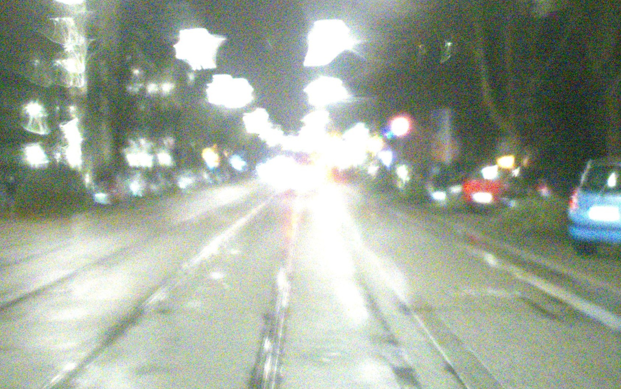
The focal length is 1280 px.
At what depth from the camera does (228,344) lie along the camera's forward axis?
428 inches

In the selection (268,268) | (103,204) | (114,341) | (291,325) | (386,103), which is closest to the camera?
(114,341)

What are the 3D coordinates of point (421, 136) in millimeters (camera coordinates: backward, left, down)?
(-55273, -4782, -2456)

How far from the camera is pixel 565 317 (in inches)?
508

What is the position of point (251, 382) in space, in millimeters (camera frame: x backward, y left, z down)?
(-9089, 415, 1319)

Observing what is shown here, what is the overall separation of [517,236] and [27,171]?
106ft

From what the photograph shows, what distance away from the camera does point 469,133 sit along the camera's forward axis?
190ft

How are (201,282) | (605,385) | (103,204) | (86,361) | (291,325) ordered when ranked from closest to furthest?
(605,385) < (86,361) < (291,325) < (201,282) < (103,204)

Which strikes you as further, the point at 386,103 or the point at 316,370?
the point at 386,103

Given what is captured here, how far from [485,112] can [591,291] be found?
3999 cm

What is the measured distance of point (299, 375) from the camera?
9.29 m

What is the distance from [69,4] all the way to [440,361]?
44549 mm

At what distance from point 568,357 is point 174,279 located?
26.4 feet

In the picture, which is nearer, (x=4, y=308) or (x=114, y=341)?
(x=114, y=341)

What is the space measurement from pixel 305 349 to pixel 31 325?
10.8 feet

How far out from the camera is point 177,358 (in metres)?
10.2

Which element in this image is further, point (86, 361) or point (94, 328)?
point (94, 328)

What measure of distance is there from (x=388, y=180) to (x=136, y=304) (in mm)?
41973

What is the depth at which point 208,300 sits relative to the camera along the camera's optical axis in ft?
47.6

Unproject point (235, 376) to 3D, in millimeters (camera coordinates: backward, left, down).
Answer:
(-9274, 543, 1304)

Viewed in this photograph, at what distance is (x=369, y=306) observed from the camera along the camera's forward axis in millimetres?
13344

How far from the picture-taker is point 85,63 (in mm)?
53280

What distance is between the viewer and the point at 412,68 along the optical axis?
55.1 metres
